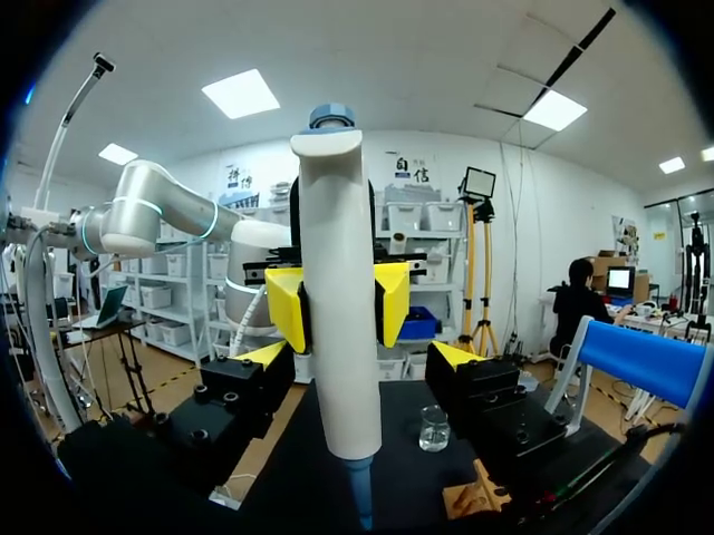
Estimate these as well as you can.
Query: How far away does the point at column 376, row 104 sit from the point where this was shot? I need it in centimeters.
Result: 189.6 cm.
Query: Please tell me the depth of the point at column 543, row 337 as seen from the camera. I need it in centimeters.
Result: 212.9 cm.
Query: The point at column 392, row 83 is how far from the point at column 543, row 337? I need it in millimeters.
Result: 3189 mm.
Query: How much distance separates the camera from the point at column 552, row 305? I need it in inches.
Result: 66.1 in.
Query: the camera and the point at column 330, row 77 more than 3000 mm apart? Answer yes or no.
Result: No.
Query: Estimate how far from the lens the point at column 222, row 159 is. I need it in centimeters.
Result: 247.3 cm.
